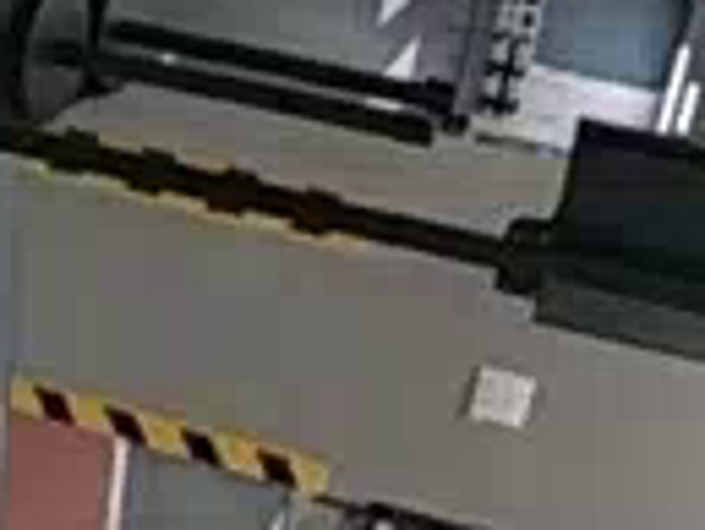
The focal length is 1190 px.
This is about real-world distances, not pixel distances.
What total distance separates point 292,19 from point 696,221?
3.301 meters

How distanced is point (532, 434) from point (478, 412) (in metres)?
0.131

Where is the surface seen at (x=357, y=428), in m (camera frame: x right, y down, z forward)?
(0.016, 0.371, 2.719)

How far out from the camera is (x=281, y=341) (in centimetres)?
269.6

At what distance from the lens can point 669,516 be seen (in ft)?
8.641

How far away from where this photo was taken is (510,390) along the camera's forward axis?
103.17 inches

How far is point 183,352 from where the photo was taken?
2.748 metres

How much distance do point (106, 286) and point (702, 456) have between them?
138.8cm

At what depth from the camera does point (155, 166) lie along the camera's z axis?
1.801 m

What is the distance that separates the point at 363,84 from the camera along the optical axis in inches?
107.75

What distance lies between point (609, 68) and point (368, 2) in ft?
18.933

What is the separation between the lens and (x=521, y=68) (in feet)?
36.844

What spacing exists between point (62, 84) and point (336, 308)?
2.643 ft

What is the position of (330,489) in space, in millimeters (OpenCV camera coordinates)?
(-47, 518, 2778)

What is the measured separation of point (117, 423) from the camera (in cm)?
284.1

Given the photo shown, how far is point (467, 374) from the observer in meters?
2.629

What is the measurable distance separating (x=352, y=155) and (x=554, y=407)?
0.776 meters

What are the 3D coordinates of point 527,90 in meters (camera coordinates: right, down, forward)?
(1.750, -1.751, 11.663)
